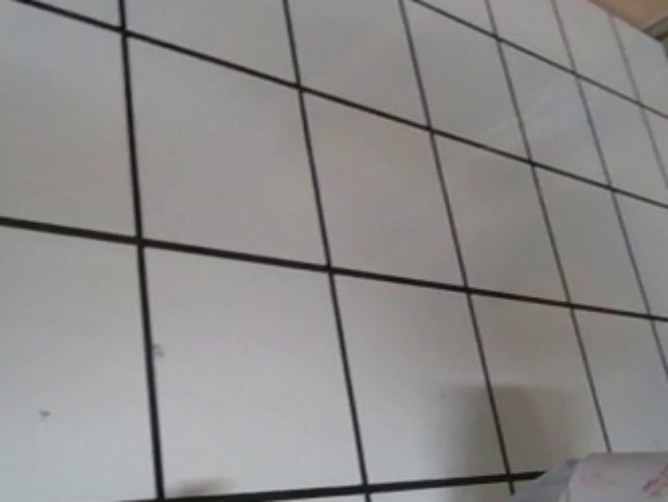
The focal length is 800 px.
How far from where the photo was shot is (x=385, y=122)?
1.471 feet

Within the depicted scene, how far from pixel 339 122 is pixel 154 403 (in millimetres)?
194

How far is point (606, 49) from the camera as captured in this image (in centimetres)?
70.4

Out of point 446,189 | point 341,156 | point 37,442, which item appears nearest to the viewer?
point 37,442

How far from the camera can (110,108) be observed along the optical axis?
1.061 feet

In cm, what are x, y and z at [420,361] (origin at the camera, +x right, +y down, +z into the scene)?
(4.1, 5.4, 39.3)

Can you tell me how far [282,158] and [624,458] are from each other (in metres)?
0.20

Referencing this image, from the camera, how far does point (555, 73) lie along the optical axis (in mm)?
619

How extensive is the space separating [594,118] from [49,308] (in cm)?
48.7

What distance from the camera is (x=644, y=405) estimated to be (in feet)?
1.71

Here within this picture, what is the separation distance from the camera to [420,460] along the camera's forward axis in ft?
1.21

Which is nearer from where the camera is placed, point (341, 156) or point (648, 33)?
point (341, 156)

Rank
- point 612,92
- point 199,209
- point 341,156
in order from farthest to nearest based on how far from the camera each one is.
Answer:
point 612,92 > point 341,156 > point 199,209

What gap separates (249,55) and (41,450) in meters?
0.22

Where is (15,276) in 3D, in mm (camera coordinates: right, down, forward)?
(-110, 9, 269)

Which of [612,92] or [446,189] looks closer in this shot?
[446,189]

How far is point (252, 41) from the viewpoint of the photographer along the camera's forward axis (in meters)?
0.40

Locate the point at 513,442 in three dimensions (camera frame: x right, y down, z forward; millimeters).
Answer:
(92, 99, 418)

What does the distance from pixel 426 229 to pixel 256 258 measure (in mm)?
124

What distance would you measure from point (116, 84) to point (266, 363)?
0.13 m

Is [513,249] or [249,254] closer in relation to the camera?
[249,254]

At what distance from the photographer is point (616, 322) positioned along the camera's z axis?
0.54 m

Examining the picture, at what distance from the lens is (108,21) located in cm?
34.0
